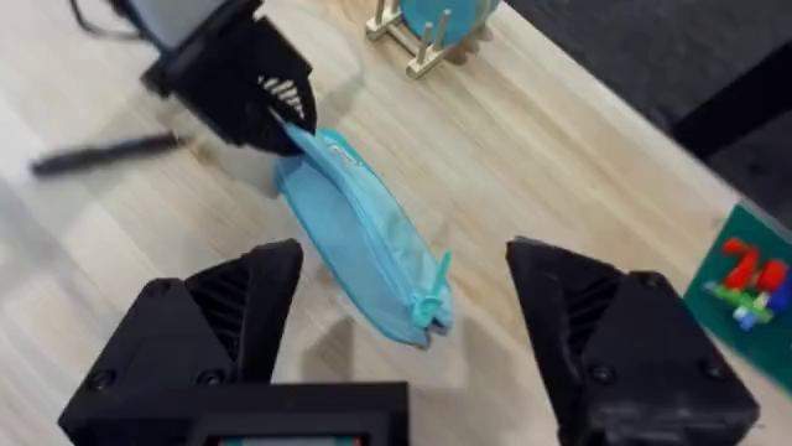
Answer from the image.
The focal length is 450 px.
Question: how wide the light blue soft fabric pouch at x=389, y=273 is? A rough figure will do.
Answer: 9 cm

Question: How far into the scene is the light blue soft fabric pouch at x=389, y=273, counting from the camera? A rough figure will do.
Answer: 35 cm

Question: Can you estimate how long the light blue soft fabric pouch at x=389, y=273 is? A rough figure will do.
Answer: 20 cm

